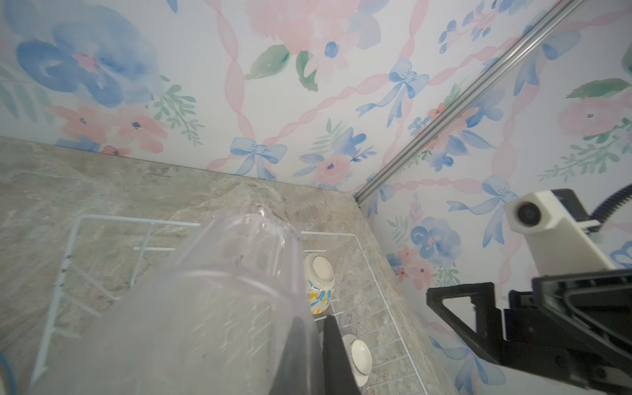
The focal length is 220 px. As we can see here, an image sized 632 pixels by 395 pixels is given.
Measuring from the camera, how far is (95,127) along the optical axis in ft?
1.201

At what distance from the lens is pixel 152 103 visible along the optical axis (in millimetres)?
374

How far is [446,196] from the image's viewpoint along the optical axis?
70.9 cm

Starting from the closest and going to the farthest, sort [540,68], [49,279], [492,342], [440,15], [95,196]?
[492,342] → [49,279] → [95,196] → [440,15] → [540,68]

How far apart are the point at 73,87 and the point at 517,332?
1.999ft

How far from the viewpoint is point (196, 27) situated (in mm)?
322

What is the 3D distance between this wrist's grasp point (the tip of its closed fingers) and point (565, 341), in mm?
220

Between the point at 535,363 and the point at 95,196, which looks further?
the point at 95,196

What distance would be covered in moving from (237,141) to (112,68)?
22.2 centimetres

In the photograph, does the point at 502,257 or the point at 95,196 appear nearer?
the point at 95,196

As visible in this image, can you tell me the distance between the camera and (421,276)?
746 mm

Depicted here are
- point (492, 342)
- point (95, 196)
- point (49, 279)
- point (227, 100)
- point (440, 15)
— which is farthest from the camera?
point (440, 15)

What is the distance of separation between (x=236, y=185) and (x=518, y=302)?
0.511 metres

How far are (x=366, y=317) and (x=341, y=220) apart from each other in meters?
0.280

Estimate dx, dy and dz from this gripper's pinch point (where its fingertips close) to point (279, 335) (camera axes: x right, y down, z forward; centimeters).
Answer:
(-1.8, 2.1, 3.5)

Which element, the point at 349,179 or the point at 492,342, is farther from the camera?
the point at 349,179

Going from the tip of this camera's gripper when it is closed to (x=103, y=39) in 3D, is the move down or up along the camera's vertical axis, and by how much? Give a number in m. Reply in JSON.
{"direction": "up", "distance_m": 0.255}

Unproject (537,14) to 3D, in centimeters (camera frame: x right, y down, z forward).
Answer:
(55.4, -43.1, 54.0)

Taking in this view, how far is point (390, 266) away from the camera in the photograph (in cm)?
74.4

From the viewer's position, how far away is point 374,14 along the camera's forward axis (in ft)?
1.331

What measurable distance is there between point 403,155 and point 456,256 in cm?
35.5

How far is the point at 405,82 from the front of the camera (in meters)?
0.557

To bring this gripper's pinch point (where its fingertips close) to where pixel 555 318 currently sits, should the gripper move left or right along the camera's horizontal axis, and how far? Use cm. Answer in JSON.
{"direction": "right", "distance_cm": 14.2}

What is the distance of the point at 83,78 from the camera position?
12.41 inches

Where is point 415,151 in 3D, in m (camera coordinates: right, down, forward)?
(0.368, -0.168, 0.773)

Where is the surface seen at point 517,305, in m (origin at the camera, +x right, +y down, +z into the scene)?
(0.202, 0.093, 0.215)

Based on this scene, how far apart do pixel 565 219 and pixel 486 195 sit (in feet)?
1.761
